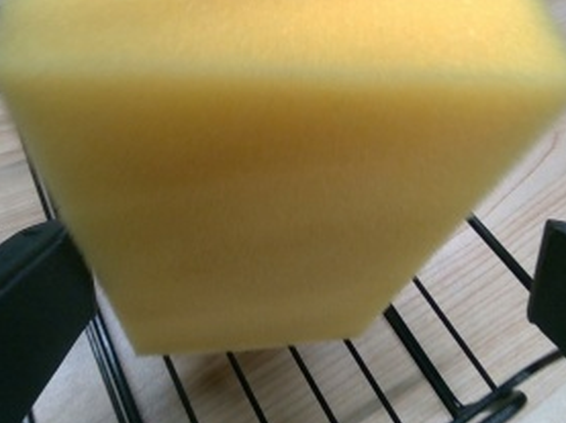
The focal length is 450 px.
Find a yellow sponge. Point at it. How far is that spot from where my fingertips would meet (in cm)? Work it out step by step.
Where the fingertips would meet: pixel (303, 236), depth ≈ 11.4 cm
Yellow sponge: pixel (276, 111), depth ≈ 5.1 cm
Ahead = object depth − fingertip depth = 5.1 − 11.4 = -6.3 cm
Right of the fingertips ≈ -0.8 cm
Down from the fingertips ≈ -1.8 cm
Distance = √(ahead² + right² + down²) = √((-6.3)² + (-0.8)² + (-1.8)²) = 6.6 cm
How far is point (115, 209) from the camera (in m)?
0.065
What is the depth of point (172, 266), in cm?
7.0
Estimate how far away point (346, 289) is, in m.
0.100
